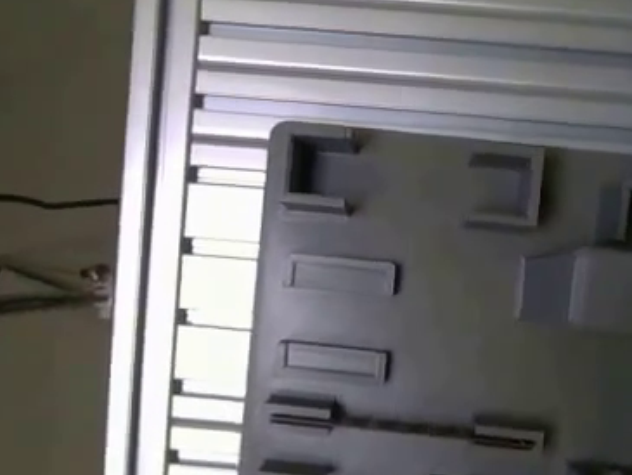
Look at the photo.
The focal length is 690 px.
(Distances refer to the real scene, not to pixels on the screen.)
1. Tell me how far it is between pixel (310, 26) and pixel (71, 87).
The distance is about 92 cm.
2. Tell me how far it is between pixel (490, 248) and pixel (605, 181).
The distance is about 7 cm.
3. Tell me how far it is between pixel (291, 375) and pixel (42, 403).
The distance is about 95 cm.
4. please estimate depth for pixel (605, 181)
Estimated at 36 cm.
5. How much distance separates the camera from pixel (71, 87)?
Roughly 121 cm from the viewpoint.
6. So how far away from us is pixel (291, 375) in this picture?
It's about 36 cm away.
